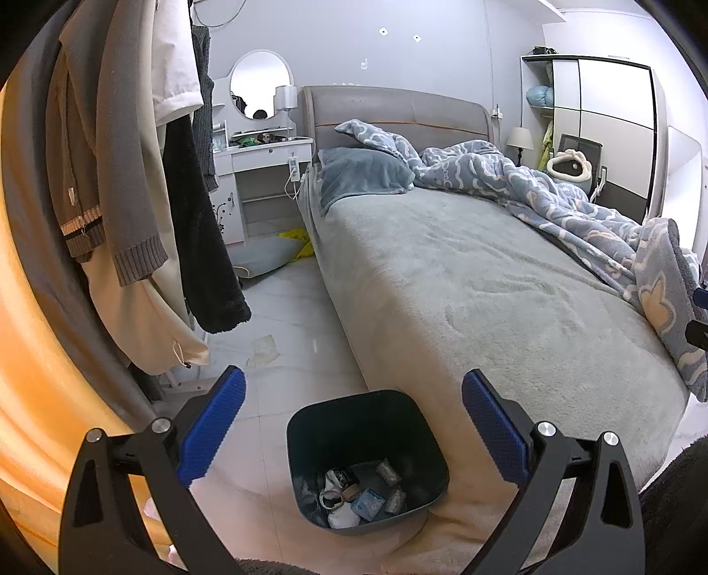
Question: Depth order question: does the spot at pixel x=393, y=196 come after the spot at pixel x=473, y=500 going away from the camera?
(A) No
(B) Yes
Answer: B

Question: Between the spot at pixel x=133, y=318 and the spot at pixel x=381, y=141, what's closest to the camera?
(A) the spot at pixel x=381, y=141
(B) the spot at pixel x=133, y=318
Answer: B

Question: At what distance from the camera does the spot at pixel x=480, y=354 appear?
(A) 0.312m
(B) 0.540m
(C) 0.180m
Answer: A

Question: depth from camera for the spot at pixel x=292, y=523
(A) 0.443m
(B) 0.226m
(C) 0.867m
(D) 1.698m
Answer: A

Question: What's the distance between the spot at pixel x=133, y=318 and the spot at pixel x=417, y=403?
(A) 0.839m
(B) 0.529m
Answer: B

